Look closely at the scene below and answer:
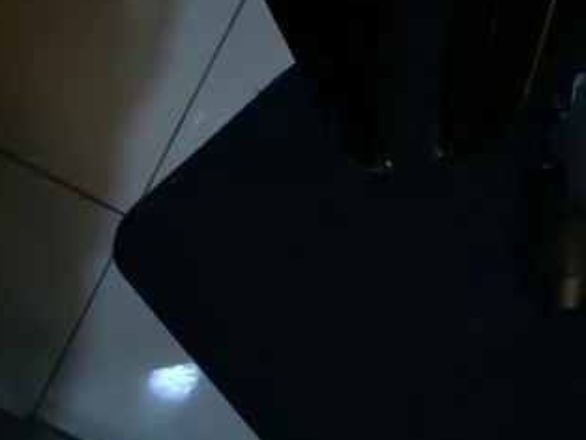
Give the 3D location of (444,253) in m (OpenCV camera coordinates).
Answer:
(0.125, 0.028, 0.600)

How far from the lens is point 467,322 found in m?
0.591

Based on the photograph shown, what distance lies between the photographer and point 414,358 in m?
0.594

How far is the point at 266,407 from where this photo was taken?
0.616 meters

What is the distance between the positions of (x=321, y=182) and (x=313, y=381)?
0.165 m

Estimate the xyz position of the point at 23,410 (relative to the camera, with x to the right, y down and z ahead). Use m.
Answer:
(-0.239, 0.171, 0.669)

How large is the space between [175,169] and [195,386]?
0.627ft

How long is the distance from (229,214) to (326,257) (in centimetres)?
9.4

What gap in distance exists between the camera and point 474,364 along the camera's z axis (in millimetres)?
588

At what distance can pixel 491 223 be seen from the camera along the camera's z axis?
1.954 ft

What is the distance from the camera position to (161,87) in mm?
686

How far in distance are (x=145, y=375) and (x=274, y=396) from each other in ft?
0.377

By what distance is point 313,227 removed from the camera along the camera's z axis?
624 mm

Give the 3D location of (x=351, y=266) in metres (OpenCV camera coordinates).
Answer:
(0.049, 0.040, 0.613)

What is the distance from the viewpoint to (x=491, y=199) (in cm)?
59.6

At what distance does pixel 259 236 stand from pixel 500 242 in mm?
202

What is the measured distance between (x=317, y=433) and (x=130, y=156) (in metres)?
0.297

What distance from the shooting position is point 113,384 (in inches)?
25.44
